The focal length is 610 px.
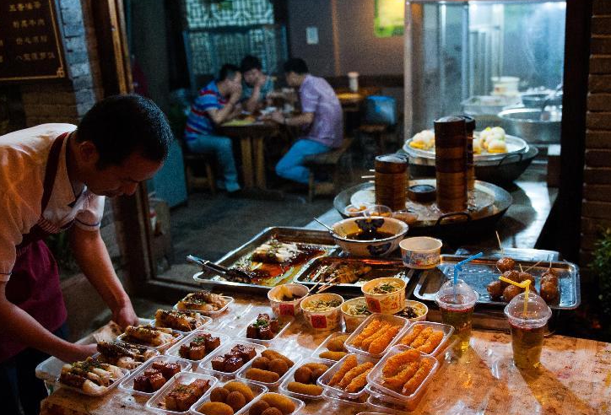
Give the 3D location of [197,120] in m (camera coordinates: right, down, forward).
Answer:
(-1.77, -1.44, 9.99)

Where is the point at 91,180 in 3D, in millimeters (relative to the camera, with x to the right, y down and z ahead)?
(-931, -119, 2630)

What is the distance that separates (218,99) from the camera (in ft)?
33.0

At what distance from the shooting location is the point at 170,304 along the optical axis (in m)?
6.09

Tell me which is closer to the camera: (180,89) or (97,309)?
(97,309)

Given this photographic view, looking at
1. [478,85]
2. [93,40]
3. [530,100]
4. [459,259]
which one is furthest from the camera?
[478,85]

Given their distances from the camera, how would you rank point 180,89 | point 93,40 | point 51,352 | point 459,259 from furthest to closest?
1. point 180,89
2. point 93,40
3. point 459,259
4. point 51,352

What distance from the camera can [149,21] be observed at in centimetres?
1178

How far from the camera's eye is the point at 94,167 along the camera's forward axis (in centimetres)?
253

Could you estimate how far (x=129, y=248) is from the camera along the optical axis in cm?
614

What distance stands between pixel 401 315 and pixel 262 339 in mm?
644

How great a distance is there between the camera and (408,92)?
5.81 metres

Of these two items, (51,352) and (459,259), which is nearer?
(51,352)

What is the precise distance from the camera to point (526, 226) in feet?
13.9

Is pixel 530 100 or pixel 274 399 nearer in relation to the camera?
pixel 274 399

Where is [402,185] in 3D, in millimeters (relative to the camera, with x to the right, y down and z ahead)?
(619, -143, 3931)

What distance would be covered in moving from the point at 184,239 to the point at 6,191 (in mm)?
5733

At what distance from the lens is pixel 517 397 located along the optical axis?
7.50 feet

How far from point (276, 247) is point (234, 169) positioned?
6445 mm

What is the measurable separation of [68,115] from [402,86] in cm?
761

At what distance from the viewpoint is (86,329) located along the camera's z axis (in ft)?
18.8

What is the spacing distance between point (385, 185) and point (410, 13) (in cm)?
240

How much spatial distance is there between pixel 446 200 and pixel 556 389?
171 cm
